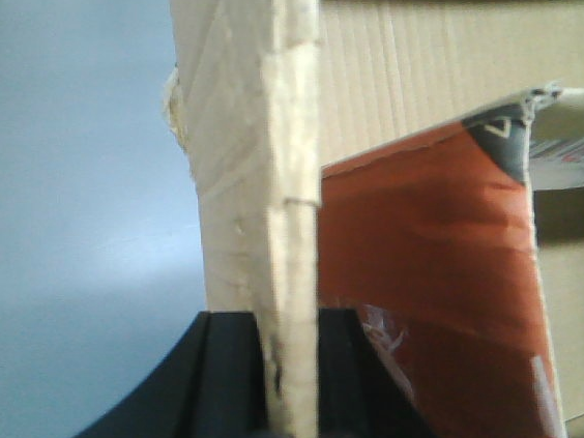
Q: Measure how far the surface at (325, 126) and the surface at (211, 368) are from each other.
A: roughly 20.0 centimetres
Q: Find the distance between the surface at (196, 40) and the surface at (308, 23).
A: roughly 8.3 centimetres
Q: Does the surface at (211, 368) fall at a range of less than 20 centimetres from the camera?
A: yep
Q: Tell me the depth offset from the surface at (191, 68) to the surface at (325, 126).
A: roughly 9.4 centimetres
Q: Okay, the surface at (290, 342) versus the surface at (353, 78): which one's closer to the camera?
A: the surface at (290, 342)
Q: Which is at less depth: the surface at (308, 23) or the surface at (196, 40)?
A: the surface at (308, 23)
